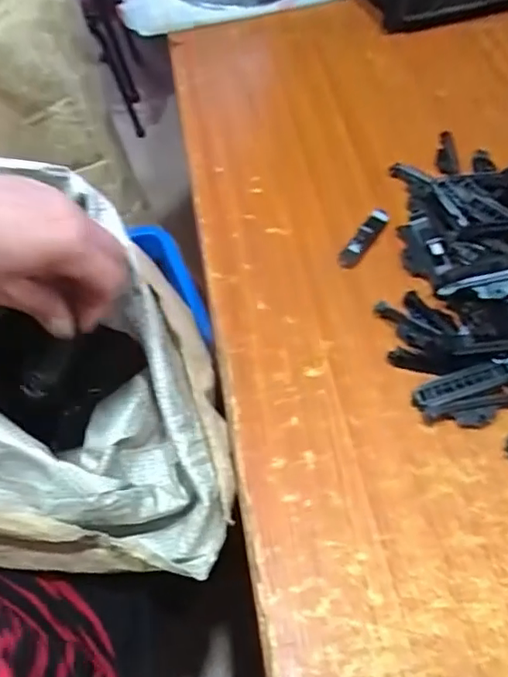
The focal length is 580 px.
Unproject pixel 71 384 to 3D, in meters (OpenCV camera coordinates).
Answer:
(-0.201, 0.051, 0.642)

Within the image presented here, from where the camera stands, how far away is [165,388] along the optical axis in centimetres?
41.1

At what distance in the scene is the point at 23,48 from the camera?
2.331 feet

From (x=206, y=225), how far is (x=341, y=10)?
0.40 metres

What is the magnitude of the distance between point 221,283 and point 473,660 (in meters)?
0.33

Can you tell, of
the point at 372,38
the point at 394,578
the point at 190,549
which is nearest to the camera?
the point at 394,578

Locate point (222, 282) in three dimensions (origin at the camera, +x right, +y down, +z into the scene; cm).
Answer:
(-2.8, -5.0, 51.8)

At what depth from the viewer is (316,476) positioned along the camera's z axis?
424 millimetres

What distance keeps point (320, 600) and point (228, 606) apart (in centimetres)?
59.5

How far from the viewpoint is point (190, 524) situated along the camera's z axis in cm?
41.8

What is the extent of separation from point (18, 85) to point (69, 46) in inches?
4.03

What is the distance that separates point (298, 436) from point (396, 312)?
141 mm

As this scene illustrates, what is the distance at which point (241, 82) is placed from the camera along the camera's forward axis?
0.76 metres

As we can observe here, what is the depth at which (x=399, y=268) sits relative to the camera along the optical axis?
0.53 meters

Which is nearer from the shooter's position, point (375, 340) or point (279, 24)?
point (375, 340)

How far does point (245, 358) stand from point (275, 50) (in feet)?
1.53

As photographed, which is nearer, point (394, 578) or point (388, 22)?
point (394, 578)

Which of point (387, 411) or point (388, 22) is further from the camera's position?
point (388, 22)

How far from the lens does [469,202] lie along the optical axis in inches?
21.27

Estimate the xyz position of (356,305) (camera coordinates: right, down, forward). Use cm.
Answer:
(8.8, -2.9, 50.4)

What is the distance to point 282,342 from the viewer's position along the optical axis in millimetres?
487

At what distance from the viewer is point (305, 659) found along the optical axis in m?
0.36

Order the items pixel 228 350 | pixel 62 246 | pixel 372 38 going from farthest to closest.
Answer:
pixel 372 38
pixel 228 350
pixel 62 246
